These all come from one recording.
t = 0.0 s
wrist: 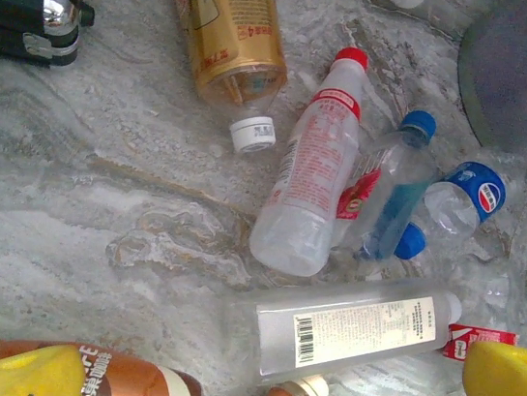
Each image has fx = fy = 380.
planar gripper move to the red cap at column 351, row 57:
6.9 centimetres right, 5.9 centimetres up
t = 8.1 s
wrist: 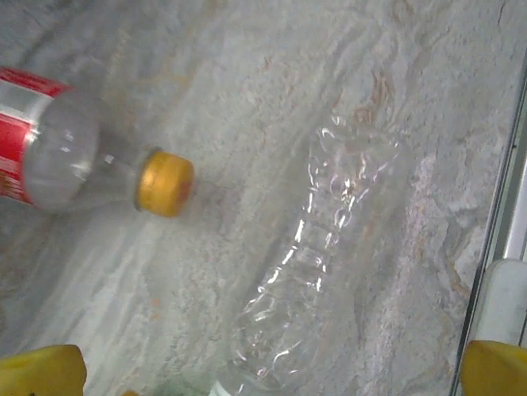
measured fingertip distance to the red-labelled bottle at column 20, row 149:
13.7 centimetres
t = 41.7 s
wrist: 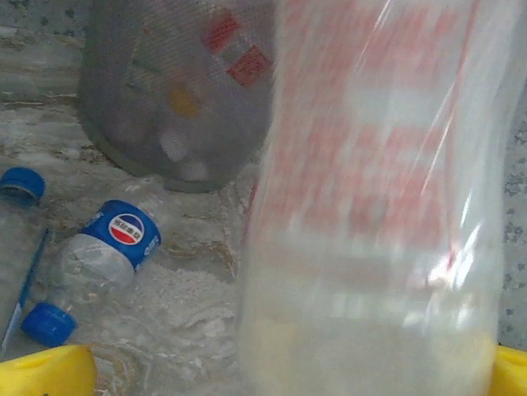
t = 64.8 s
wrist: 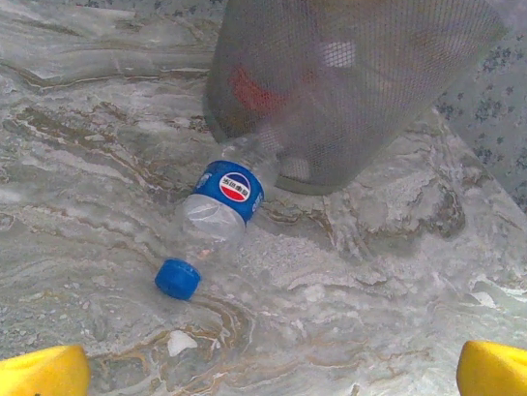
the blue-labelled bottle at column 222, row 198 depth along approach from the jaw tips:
20.8 centimetres
